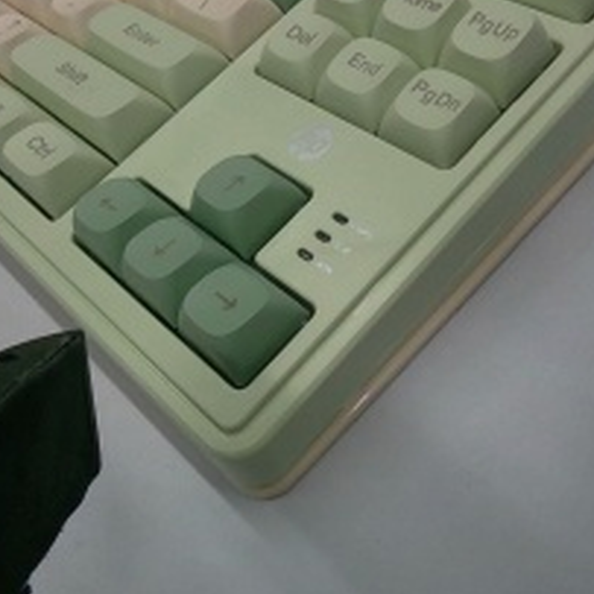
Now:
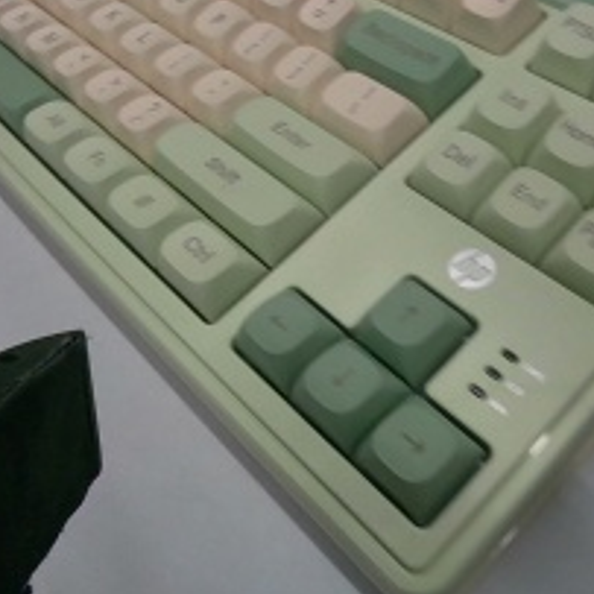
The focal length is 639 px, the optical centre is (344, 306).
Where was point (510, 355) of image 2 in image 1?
[341, 217]
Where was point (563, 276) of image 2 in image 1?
[399, 138]
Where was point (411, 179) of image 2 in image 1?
[259, 67]
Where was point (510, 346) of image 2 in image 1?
[341, 209]
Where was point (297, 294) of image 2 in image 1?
[137, 182]
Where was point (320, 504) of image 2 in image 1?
[139, 374]
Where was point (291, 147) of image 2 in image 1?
[139, 45]
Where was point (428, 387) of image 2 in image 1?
[258, 256]
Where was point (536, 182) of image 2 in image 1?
[373, 50]
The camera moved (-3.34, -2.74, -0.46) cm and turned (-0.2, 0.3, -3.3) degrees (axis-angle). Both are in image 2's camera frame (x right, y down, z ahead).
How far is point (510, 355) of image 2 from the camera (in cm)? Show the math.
In image 1: (341, 217)
Lens distortion: small
Without the rotation = (341, 217) rotated by (0.2, -0.3, 3.3) degrees = (343, 215)
Parallax in x = 343 - 510 = -167 px
Pixels from centre = 343 - 344 = -1 px
Depth = (focal length * move right - pixels from centre * move ahead) / parallax = (639 * (-3.34) - (-1) * (-0.46)) / (-167) = (-2134.26 - 0.46) / (-167) = -2134.72 / (-167) = 12.8 cm
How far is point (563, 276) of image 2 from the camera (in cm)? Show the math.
In image 1: (399, 138)
Lens distortion: small
Without the rotation = (399, 138) rotated by (0.2, -0.3, 3.3) degrees = (405, 139)
Parallax in x = 405 - 563 = -158 px
Pixels from centre = 405 - 344 = 61 px
Depth = (focal length * move right - pixels from centre * move ahead) / parallax = (639 * (-3.34) - 61 * (-0.46)) / (-158) = (-2134.26 - (-28.06)) / (-158) = -2106.2 / (-158) = 13.3 cm
